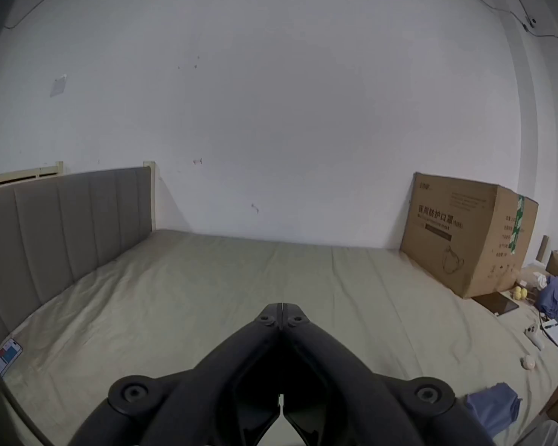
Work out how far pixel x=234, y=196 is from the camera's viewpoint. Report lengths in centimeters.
111.7 cm or so.
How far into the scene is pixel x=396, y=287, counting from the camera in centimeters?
Roughly 75.3 cm.
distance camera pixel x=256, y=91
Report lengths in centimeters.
96.7 cm from the camera.
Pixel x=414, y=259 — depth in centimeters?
Roughly 106.3 cm from the viewpoint.
